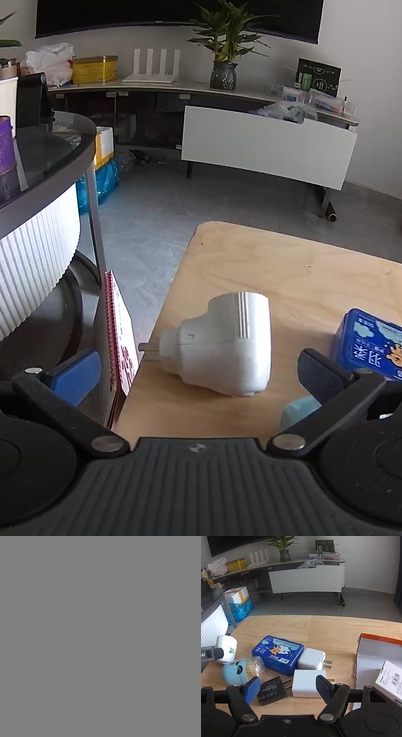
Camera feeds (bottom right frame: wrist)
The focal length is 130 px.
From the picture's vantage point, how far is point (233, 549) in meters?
1.18

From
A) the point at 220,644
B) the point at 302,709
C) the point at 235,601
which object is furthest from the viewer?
the point at 235,601

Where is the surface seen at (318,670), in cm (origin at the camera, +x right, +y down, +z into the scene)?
(2.6, 5.1, 19.7)

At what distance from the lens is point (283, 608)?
1232mm

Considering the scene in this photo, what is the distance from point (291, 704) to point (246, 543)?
5.122 ft

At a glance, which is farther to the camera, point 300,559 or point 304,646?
point 300,559

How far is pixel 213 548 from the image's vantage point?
3.711ft

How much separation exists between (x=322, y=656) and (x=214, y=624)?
0.51 meters

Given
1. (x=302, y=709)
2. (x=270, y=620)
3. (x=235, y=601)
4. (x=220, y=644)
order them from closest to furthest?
1. (x=302, y=709)
2. (x=220, y=644)
3. (x=270, y=620)
4. (x=235, y=601)

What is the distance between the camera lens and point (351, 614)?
3.518 ft

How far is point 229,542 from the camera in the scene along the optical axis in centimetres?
108.9

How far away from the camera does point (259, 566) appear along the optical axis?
3.631 ft

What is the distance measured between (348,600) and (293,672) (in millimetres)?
1253

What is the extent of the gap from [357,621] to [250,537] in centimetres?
142.0

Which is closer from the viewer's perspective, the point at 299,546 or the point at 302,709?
the point at 302,709

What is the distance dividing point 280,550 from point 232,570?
0.58m

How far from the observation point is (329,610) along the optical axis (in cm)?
114.1

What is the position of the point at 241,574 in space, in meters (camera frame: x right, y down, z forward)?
(-0.568, -0.629, 1.134)

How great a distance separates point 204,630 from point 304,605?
3.074 ft

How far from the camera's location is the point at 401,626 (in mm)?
313

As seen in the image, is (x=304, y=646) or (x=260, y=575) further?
(x=260, y=575)

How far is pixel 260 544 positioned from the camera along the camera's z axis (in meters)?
1.14

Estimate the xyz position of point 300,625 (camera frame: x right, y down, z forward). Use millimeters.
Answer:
(-1, -27, 337)
